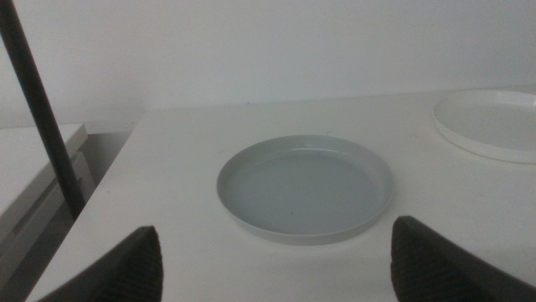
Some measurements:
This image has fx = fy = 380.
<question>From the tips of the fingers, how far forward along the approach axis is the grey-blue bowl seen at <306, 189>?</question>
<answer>Approx. 26.3 cm</answer>
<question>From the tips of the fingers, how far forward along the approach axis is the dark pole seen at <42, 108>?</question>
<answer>Approx. 29.2 cm</answer>
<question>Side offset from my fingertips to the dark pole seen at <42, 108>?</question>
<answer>Left by 24.0 cm</answer>
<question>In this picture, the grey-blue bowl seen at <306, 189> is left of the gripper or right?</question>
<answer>Right</answer>
